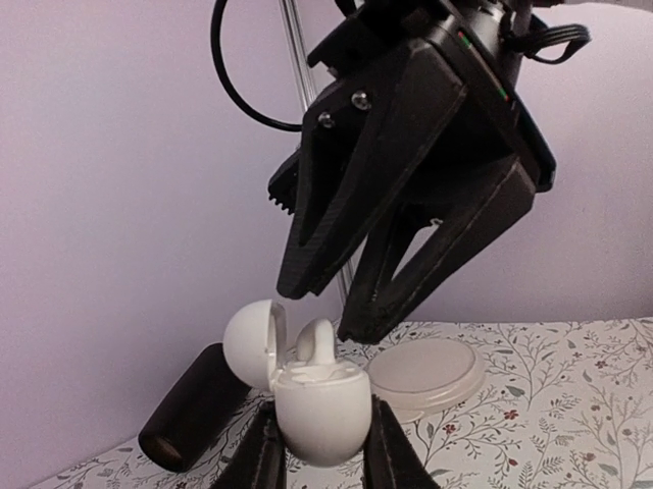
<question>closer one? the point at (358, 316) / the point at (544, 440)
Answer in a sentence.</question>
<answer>Between the point at (358, 316) and the point at (544, 440), the lens is nearest to the point at (358, 316).</answer>
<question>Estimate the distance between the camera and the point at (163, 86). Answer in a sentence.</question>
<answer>The camera is separated from the point at (163, 86) by 51.2 centimeters.</answer>
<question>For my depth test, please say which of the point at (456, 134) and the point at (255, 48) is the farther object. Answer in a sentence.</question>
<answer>In terms of distance to the camera, between the point at (456, 134) and the point at (255, 48) the larger belongs to the point at (255, 48).</answer>
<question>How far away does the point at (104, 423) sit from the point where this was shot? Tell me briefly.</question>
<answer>The point at (104, 423) sits 38.7 centimeters from the camera.</answer>
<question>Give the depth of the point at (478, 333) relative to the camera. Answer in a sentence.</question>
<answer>From the lens, the point at (478, 333) is about 56.0 centimeters away.</answer>
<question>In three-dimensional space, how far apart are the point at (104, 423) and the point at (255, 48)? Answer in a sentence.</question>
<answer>The distance from the point at (104, 423) to the point at (255, 48) is 76.9 centimeters.</answer>
